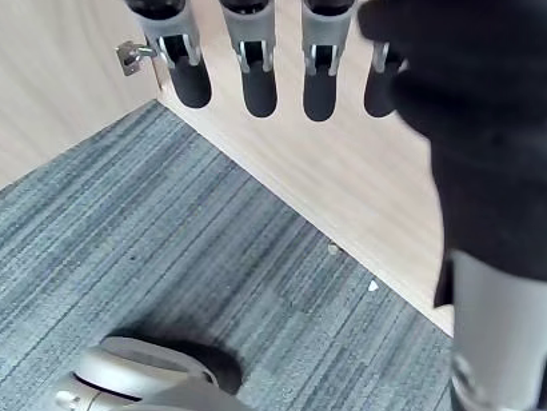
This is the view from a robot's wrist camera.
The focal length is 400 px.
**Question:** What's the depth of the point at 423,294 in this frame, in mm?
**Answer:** 576 mm

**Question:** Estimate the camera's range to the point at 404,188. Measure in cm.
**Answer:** 58.9 cm

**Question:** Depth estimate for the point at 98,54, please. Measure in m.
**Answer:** 0.453 m

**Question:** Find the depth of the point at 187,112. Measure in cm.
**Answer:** 62.2 cm

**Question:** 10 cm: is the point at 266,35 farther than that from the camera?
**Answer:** yes

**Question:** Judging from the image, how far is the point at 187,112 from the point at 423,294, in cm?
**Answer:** 44.2 cm

